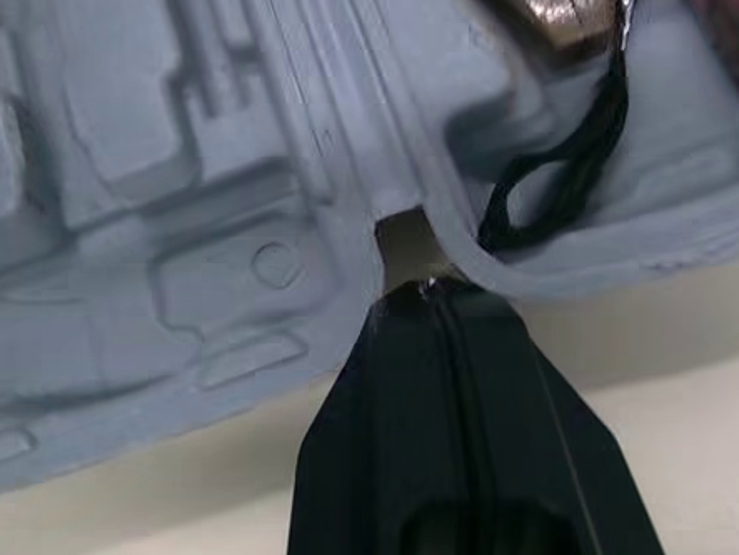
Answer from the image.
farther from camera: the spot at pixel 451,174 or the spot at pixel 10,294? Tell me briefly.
Probably the spot at pixel 10,294.

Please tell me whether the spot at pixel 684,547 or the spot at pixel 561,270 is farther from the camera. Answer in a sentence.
The spot at pixel 684,547 is more distant.

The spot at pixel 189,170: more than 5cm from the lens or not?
Yep.

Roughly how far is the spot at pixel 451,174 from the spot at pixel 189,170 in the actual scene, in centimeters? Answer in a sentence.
They're about 4.8cm apart.

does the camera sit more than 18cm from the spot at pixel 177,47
Nope.

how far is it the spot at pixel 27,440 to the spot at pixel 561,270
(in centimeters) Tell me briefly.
Looks like 9.2cm.

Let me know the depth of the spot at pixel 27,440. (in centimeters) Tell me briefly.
Looks like 11.1cm.

